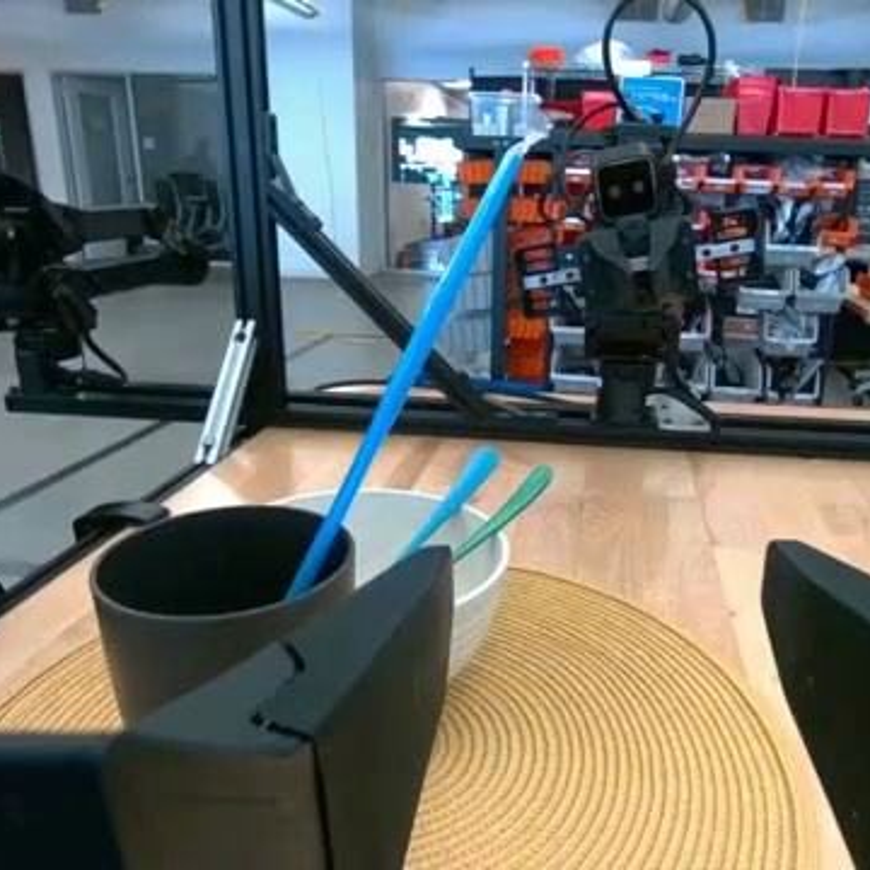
Prompt: Where does the bowl at (390, 511) sit laterally compared with the fingertips?
Response: Should be 3.5 inches left.

Prompt: Along the approach axis, how far is the bowl at (390, 511) ahead of the jaws?
Response: About 11.8 inches.

Prompt: Figure out the distance from the fingertips to the blue utensil at (482, 467).
Response: Roughly 12.7 inches.

